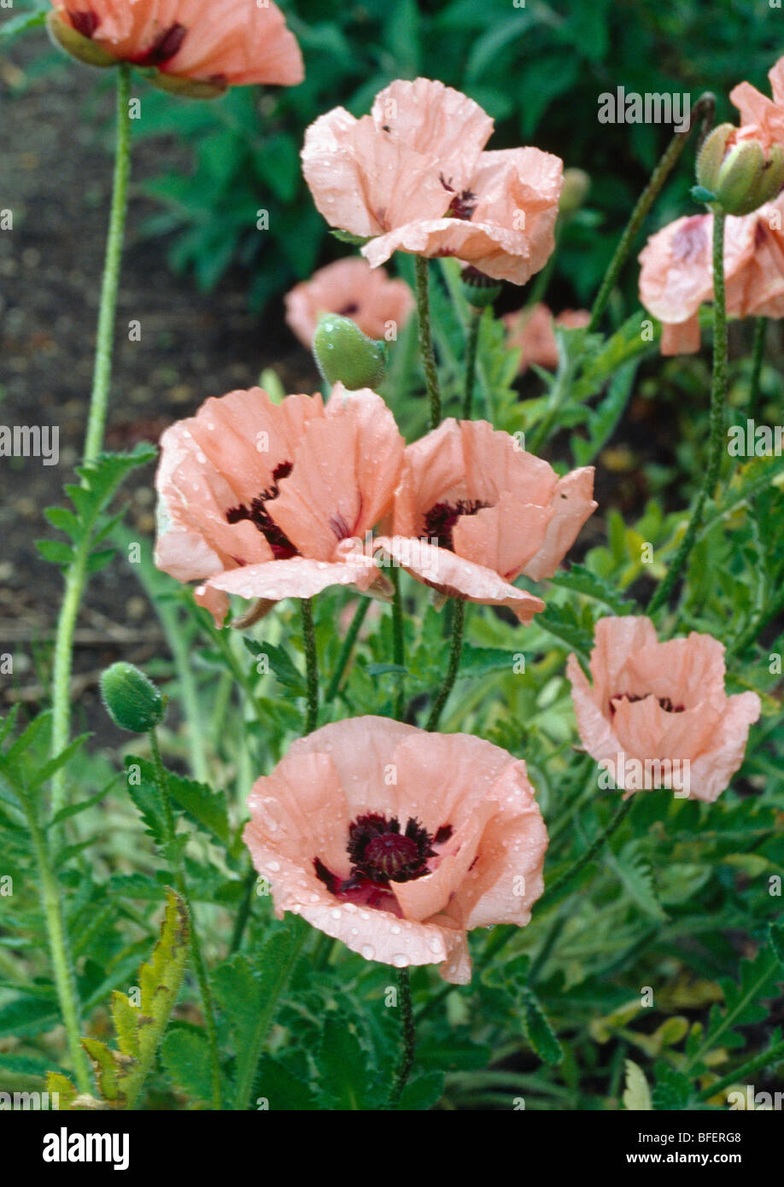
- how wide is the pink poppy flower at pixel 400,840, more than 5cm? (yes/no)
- Yes
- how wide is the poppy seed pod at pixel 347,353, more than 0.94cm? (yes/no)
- Yes
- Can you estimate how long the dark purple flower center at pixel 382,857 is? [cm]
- Approx. 4.9cm
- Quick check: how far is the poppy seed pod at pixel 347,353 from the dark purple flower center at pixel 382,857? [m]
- Approx. 0.188m
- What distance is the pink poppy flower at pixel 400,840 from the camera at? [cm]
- Approx. 69.6cm
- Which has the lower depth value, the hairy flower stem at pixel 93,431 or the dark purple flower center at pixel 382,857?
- The dark purple flower center
